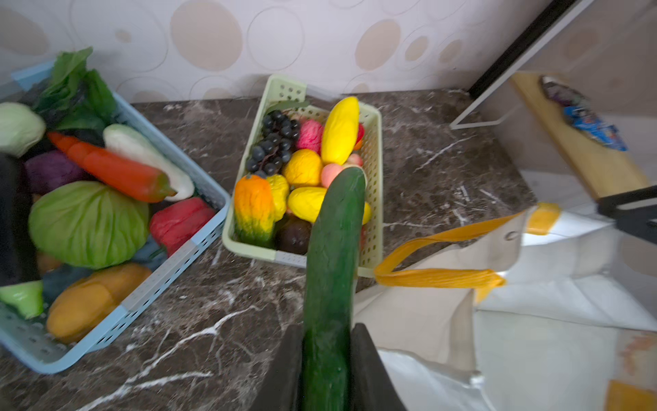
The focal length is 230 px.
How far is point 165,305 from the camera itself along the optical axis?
29.8cm

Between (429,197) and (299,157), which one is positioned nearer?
(299,157)

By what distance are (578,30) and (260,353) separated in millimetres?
903

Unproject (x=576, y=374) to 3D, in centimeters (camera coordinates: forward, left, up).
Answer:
(25.3, -27.7, -17.4)

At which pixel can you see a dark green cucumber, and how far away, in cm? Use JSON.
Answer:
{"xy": [334, 249], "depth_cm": 10.1}

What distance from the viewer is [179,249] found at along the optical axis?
25.2cm

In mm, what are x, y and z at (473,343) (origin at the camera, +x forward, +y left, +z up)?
(157, -101, -88)

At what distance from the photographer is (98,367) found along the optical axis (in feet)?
0.850

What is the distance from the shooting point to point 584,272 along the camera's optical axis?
9.80 inches

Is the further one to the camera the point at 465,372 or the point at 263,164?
the point at 263,164

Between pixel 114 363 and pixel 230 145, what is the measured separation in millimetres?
318

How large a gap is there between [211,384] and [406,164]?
1.619ft

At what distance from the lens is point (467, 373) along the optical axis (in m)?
0.146

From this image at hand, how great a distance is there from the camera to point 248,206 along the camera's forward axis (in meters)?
0.267

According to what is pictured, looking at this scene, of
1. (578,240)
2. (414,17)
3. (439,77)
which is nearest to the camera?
(578,240)

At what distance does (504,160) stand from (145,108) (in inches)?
32.80

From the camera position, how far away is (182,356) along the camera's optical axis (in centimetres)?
28.4

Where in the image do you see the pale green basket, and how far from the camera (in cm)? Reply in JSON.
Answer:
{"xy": [374, 152], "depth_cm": 40.6}

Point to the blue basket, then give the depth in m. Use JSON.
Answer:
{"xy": [170, 271], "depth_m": 0.242}

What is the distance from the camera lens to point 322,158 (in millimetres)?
367
